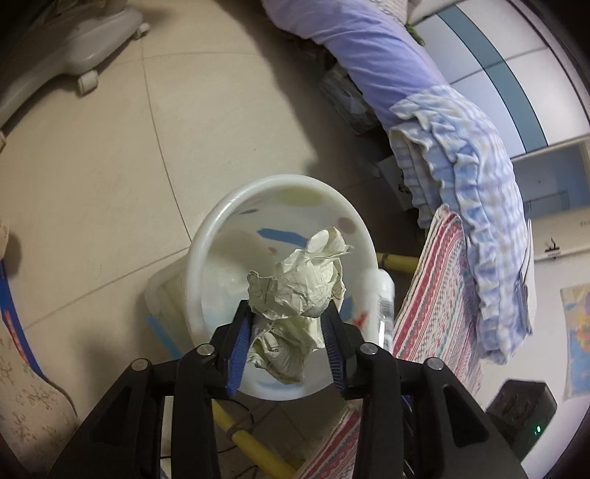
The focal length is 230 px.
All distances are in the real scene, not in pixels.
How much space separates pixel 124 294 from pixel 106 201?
0.608ft

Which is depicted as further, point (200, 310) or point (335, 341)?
point (200, 310)

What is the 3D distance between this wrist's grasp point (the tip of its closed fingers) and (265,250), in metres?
0.194

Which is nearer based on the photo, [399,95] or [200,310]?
[200,310]

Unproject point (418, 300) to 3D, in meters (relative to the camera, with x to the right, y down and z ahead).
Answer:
(0.168, 0.068, 0.253)

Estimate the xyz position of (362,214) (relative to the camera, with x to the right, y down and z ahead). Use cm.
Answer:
(24.2, -11.0, 71.0)

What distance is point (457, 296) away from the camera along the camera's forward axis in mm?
356

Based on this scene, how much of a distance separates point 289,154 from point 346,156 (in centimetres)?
24.5

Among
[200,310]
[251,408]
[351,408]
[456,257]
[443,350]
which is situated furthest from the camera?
[251,408]

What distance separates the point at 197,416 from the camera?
48 millimetres

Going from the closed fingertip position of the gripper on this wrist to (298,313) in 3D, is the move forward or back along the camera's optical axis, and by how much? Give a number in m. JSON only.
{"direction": "back", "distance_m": 0.028}

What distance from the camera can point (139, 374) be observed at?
0.059m

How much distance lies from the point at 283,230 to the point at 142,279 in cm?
28.9

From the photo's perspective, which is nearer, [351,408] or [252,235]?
[351,408]

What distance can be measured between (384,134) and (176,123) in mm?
893

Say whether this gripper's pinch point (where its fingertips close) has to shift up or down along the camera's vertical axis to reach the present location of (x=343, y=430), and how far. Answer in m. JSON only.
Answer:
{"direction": "down", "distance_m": 0.143}

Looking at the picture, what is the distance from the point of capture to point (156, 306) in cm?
26.1

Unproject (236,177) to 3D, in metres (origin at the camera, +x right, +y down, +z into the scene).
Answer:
(-0.119, -0.164, 0.494)

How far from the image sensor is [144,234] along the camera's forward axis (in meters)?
0.372

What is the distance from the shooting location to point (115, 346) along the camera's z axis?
0.997 ft

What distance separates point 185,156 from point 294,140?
31.7 centimetres

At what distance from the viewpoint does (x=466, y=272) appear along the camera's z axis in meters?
0.379

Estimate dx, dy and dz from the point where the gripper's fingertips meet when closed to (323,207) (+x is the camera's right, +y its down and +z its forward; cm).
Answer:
(3.5, -7.4, 8.7)

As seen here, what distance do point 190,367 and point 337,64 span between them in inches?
34.96

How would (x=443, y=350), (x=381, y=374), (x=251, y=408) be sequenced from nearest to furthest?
(x=381, y=374), (x=443, y=350), (x=251, y=408)

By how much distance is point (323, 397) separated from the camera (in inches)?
21.37

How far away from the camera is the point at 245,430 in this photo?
0.881ft
